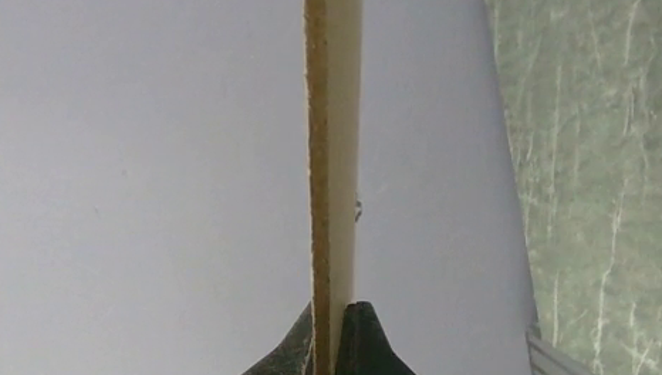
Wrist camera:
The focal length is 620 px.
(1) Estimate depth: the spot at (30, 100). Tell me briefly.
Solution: 63 centimeters or so.
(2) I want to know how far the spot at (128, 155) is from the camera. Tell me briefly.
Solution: Approximately 65 centimeters.
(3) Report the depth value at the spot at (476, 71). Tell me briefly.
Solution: Roughly 69 centimeters from the viewpoint.
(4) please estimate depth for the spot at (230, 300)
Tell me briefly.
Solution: 68 centimeters or so.
